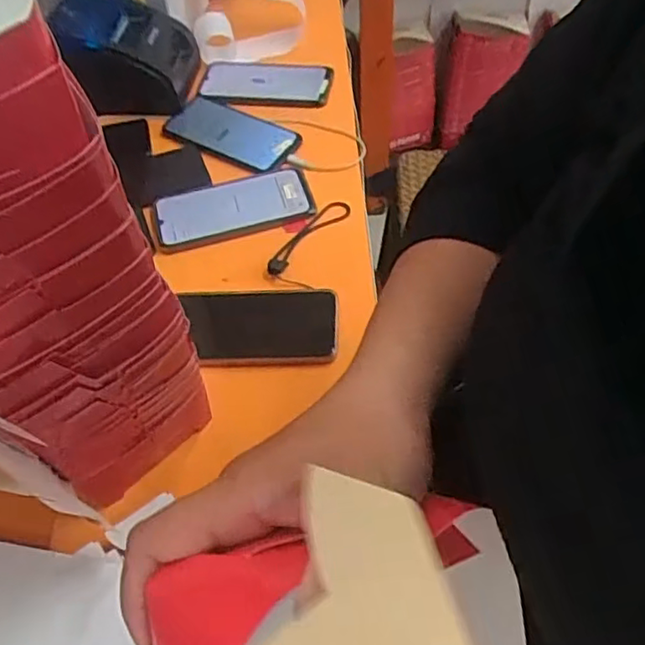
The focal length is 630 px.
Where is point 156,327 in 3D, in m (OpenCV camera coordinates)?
(-0.102, 0.003, 0.388)

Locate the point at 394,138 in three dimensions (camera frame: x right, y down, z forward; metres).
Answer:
(0.189, -0.486, 1.671)

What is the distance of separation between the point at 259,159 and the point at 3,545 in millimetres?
479

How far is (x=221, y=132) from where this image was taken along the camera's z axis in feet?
2.444

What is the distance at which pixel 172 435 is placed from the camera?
1.652 ft

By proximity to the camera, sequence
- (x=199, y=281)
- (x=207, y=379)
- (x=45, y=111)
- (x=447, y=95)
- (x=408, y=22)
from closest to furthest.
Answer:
(x=45, y=111) < (x=207, y=379) < (x=199, y=281) < (x=408, y=22) < (x=447, y=95)

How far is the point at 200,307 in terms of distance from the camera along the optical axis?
0.604 metres

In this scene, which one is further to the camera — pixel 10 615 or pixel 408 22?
pixel 408 22

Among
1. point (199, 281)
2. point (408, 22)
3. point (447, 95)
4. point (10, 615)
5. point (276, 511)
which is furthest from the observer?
point (447, 95)

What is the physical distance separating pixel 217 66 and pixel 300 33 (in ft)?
0.498

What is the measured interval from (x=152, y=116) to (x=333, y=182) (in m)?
0.249

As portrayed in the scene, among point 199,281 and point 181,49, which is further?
point 181,49

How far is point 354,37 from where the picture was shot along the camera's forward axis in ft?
5.414

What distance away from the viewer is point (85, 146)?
10.55 inches

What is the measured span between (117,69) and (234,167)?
19.0cm

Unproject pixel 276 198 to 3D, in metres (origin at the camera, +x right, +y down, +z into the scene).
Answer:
(-0.050, -0.133, 0.682)

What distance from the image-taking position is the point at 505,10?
5.140 ft

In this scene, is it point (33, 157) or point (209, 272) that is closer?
point (33, 157)

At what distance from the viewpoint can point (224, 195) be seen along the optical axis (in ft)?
2.282

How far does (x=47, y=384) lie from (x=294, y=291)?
30.5cm

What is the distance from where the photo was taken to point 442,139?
1.732 metres

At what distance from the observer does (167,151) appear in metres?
0.753

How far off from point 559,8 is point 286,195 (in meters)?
1.178
